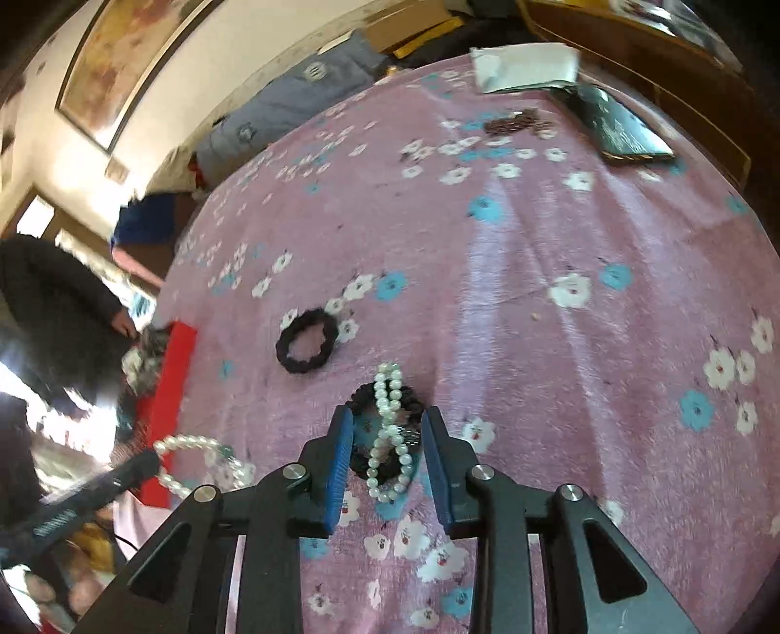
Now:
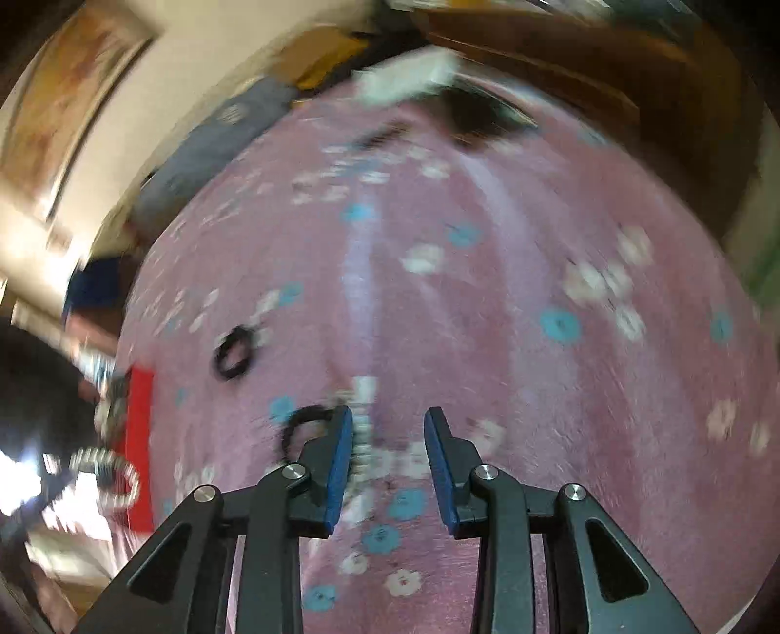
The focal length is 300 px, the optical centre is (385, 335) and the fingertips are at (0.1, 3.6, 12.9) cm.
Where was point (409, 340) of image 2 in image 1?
[542, 387]
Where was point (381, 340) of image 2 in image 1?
[506, 378]
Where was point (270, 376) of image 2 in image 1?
[352, 381]
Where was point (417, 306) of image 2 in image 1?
[557, 348]
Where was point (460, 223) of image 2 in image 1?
[611, 257]
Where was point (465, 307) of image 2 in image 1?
[611, 366]
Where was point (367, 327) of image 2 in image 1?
[489, 356]
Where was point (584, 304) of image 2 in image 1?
[717, 392]
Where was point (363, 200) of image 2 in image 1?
[491, 193]
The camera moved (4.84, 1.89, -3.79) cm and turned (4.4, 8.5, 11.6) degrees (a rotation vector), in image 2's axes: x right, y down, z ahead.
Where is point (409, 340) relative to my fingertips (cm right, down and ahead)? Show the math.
In image 1: (542, 387)
Lens distortion: too large to triangulate
Estimated depth ≈ 17.8 cm
Right of the camera = (x - centre x) * depth / focal length = (409 - 385) * 17.8 / 300 = 1.4 cm
Down from the camera = (y - centre y) * depth / focal length = (340 - 335) * 17.8 / 300 = 0.3 cm
From the fingertips = (right, down, depth) - fingertips = (1.4, 0.3, 17.8) - (0.1, 3.6, 12.9) = (1.3, -3.3, 4.9) cm
Is that point where the fingertips would close? no
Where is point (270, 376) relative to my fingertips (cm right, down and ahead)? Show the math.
In image 1: (352, 381)
Lens distortion: too large to triangulate
Estimated depth ≈ 21.9 cm
Right of the camera ≈ -8.9 cm
Down from the camera ≈ 3.2 cm
From the fingertips = (right, down, depth) - fingertips = (-8.9, 3.2, 21.9) - (0.1, 3.6, 12.9) = (-9.0, -0.4, 9.0) cm
Is that point where the fingertips would close? no
